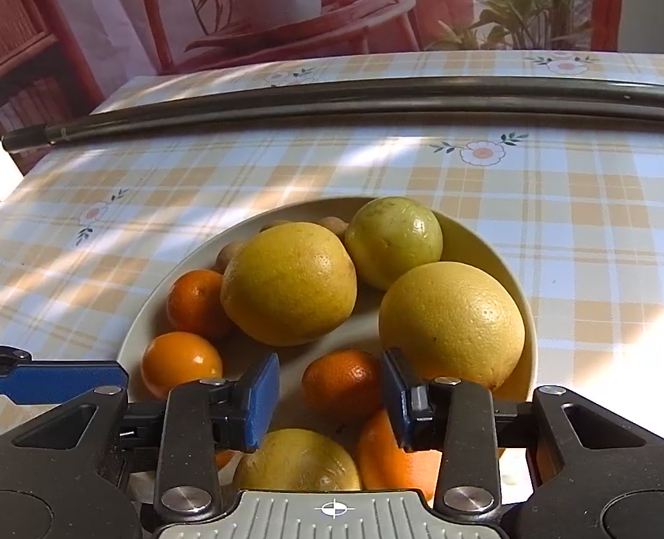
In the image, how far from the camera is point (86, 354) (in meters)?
0.273

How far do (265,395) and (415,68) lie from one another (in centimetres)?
39.9

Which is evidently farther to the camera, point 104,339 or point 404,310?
point 104,339

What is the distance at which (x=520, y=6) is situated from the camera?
742mm

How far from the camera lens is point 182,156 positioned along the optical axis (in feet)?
1.349

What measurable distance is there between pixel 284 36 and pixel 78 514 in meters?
0.752

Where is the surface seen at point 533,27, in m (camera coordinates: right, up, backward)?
(0.388, 0.458, -0.773)

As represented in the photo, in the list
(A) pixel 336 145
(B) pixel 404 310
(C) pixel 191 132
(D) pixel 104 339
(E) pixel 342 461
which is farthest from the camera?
(C) pixel 191 132

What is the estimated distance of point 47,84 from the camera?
0.617 m

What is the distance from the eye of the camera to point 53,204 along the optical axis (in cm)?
41.8

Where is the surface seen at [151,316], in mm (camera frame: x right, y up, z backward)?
(-98, -26, -248)

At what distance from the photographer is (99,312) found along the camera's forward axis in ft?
0.970

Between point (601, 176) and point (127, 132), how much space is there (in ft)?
1.496

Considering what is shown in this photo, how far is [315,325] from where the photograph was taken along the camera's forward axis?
0.686 feet

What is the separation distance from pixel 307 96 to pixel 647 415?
337mm

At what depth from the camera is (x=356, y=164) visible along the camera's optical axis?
0.340 meters

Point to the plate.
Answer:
(472,252)

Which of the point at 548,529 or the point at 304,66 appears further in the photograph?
the point at 304,66
